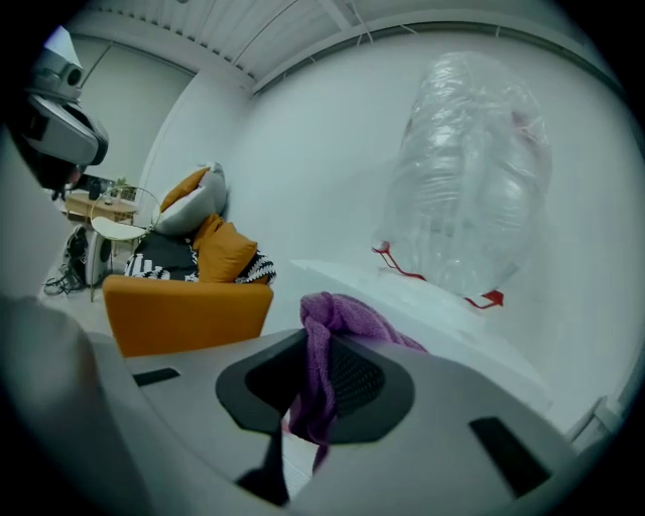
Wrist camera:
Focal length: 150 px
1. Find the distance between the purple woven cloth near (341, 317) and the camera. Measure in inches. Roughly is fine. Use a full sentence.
From the viewpoint of this photo, the purple woven cloth near (341, 317) is 4in away.
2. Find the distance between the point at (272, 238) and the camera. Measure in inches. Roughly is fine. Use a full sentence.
From the viewpoint of this photo, the point at (272, 238) is 31in away.
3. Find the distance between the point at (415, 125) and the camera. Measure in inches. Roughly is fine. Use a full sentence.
From the viewpoint of this photo, the point at (415, 125) is 7in away.
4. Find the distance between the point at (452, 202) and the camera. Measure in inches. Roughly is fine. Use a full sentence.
From the viewpoint of this photo, the point at (452, 202) is 5in away.
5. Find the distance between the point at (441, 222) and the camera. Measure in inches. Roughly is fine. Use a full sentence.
From the viewpoint of this photo, the point at (441, 222) is 5in away.
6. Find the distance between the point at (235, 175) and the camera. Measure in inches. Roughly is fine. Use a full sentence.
From the viewpoint of this photo, the point at (235, 175) is 51in away.
